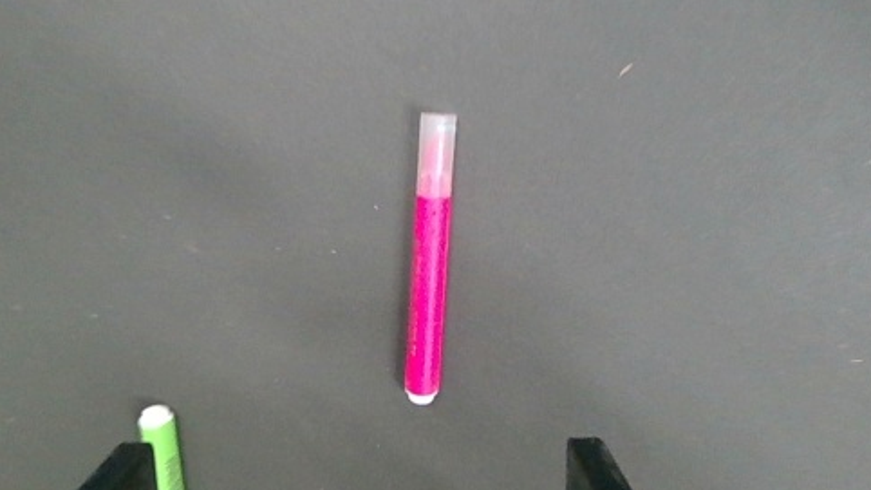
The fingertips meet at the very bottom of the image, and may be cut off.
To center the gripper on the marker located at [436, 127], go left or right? Right!
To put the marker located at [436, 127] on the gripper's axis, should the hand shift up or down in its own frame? Up.
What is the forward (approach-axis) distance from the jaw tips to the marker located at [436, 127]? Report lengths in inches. 5.7 in.
